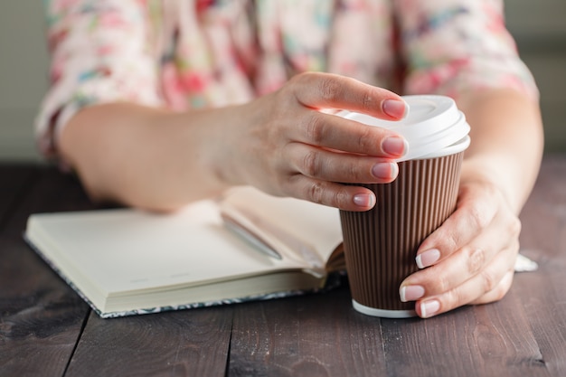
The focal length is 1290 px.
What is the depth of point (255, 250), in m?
0.986
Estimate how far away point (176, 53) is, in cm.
128.8
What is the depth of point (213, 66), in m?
1.296
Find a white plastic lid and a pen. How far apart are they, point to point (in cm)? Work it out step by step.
White plastic lid: pixel (424, 125), depth ≈ 82.7 cm
Pen: pixel (250, 237), depth ≈ 100.3 cm
Offset in the image plane ≈ 14.0 cm
Depth offset = 100.3 - 82.7 = 17.6 cm
Distance = √(offset in the image plane² + depth offset²) = √(14.0² + 17.6²) = 22.5 cm
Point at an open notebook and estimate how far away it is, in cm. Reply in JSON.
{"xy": [194, 252], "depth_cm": 99.1}
